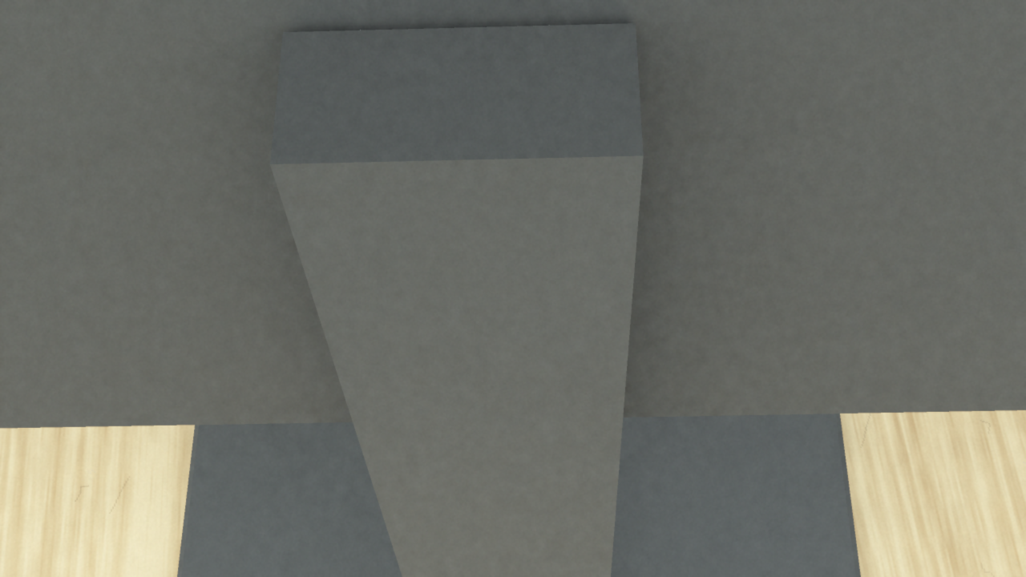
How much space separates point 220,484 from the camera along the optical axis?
0.477 metres

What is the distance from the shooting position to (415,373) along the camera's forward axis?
272 mm

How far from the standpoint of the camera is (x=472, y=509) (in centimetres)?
33.4

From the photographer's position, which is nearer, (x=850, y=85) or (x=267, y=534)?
(x=850, y=85)

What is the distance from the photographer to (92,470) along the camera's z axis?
19.35 inches

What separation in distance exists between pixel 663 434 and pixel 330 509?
113mm

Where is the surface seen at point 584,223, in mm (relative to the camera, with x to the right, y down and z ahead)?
(11, -10, 225)

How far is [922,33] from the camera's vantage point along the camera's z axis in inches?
8.91

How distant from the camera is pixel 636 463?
0.475 m

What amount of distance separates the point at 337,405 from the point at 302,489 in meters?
0.137

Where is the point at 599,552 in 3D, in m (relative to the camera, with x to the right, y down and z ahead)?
(0.022, 0.067, 0.361)

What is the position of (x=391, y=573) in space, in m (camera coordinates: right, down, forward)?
(-0.039, 0.092, 0.459)

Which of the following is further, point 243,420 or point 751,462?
point 751,462

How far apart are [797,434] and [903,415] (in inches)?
1.64

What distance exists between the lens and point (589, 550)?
0.360 m

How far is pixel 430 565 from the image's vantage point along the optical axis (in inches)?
14.54

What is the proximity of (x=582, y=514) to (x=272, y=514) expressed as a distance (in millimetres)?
165

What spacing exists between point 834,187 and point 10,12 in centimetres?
14.6

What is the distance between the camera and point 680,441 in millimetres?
478

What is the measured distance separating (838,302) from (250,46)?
0.140 meters

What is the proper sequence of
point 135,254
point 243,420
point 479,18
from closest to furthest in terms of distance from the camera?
point 479,18, point 135,254, point 243,420

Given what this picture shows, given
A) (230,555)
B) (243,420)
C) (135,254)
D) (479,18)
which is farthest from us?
(230,555)

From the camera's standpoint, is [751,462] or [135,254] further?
[751,462]
